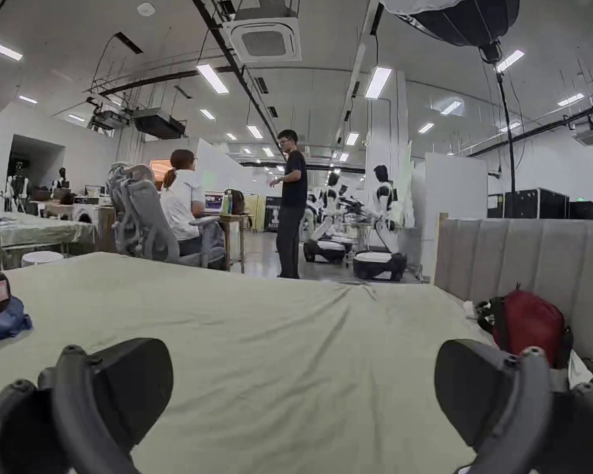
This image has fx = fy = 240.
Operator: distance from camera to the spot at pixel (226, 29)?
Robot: 232 centimetres.
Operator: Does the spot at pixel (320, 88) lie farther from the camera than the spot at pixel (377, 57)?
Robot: Yes.
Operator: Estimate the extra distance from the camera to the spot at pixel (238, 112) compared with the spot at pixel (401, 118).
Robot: 171 centimetres.
